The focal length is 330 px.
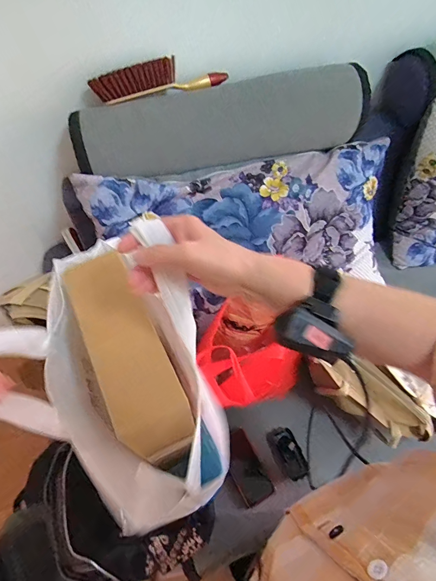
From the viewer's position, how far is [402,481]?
10.30 inches

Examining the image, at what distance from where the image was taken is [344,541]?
23.7cm

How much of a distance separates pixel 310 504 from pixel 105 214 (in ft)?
2.13

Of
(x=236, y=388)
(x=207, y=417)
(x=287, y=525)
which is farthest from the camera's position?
(x=236, y=388)

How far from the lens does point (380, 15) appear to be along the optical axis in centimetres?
106.9

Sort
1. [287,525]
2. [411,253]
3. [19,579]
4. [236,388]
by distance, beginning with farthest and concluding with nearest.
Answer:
[411,253] → [236,388] → [287,525] → [19,579]

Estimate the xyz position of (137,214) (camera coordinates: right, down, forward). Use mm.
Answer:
(-179, -170, 744)

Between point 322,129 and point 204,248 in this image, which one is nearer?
point 204,248

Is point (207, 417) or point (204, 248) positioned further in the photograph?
point (207, 417)

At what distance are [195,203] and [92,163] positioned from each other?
9.79 inches

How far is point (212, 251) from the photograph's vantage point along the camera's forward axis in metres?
0.31

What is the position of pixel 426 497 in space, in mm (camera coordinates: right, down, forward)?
(142, 141, 228)

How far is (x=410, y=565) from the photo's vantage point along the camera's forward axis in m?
0.20

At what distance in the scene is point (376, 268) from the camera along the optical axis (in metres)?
1.06

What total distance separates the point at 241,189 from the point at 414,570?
2.474 ft

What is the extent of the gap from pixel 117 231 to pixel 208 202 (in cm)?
22.4

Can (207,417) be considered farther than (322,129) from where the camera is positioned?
No

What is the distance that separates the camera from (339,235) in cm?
93.7

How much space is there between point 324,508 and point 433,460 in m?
0.12

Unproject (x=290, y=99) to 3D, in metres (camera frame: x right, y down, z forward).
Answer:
(0.185, -0.488, 0.853)

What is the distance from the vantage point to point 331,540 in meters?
0.24

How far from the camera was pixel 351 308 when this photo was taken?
0.32 meters
